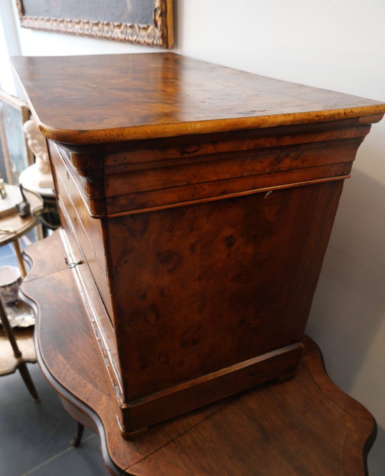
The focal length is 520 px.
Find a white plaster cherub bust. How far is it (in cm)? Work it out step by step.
Position in the image: (39, 154)
Opposite edges: (30, 119), (46, 186)
Size in the image = sqrt((46 - 30)**2 + (186 - 119)**2) = 69 px
True size ~ 26.1 cm
Distance = focal length * true size / size in the image = 520 * 26.1 / 69 = 196.7 cm
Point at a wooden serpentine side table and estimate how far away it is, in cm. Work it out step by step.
Position in the image: (205, 431)
Opposite edges: (36, 334), (365, 472)
Size in the image = sqrt((365 - 36)**2 + (472 - 334)**2) = 357 px
True size ~ 71.3 cm
Distance = focal length * true size / size in the image = 520 * 71.3 / 357 = 103.9 cm
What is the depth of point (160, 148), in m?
0.755
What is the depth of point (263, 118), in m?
0.770
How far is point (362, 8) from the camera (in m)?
0.941
